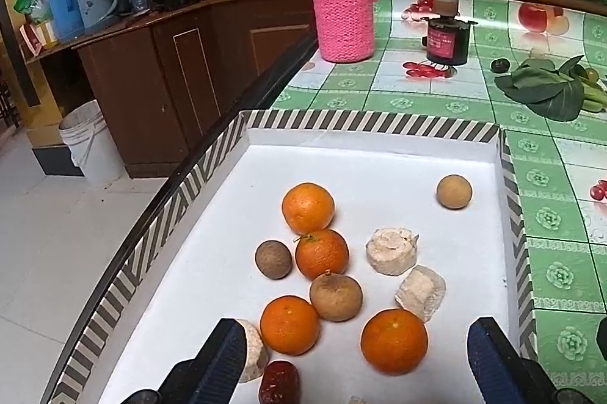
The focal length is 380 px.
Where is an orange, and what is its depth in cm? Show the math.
Pixel: (392, 337)
Endpoints: (374, 367), (414, 314)
Span in pixels = sqrt((414 - 374)^2 + (367 - 314)^2) = 66 px
Actual span: about 3.1 cm
Depth = focal length * actual span / span in pixels = 380 * 3.1 / 66 = 17.8 cm
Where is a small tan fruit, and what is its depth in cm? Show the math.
Pixel: (335, 293)
Endpoints: (309, 297), (362, 297)
Span in pixels = 362 - 309 = 53 px
Actual span: about 2.7 cm
Depth = focal length * actual span / span in pixels = 380 * 2.7 / 53 = 19.4 cm
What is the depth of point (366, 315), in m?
0.206
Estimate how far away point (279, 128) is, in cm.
31.7
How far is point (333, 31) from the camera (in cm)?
44.0
